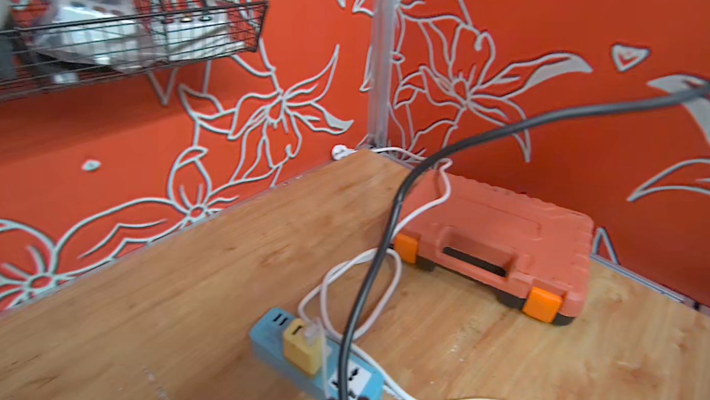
[INFO] width of the connector at 300,338 (inches): 1.8
[INFO] measured depth of the connector at 300,338 (inches): 13.5
